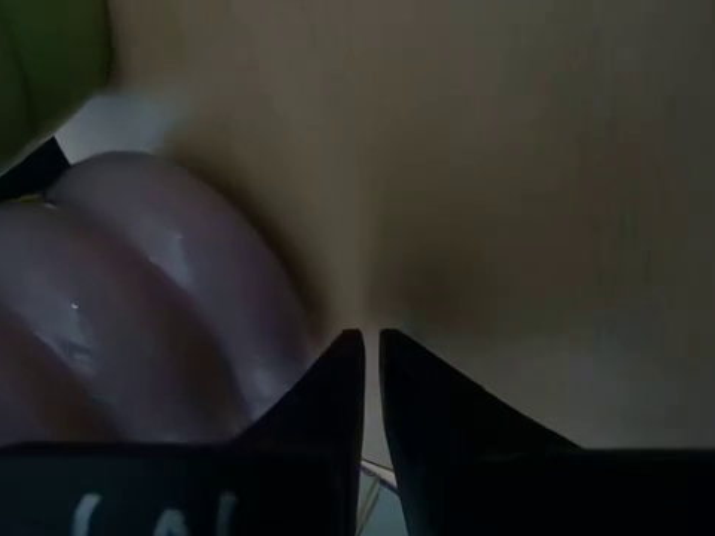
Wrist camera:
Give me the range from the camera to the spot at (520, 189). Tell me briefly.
The camera is 7.3 centimetres from the spot at (520, 189).
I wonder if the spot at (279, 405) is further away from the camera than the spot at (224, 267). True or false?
False
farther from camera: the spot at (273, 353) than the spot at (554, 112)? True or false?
True
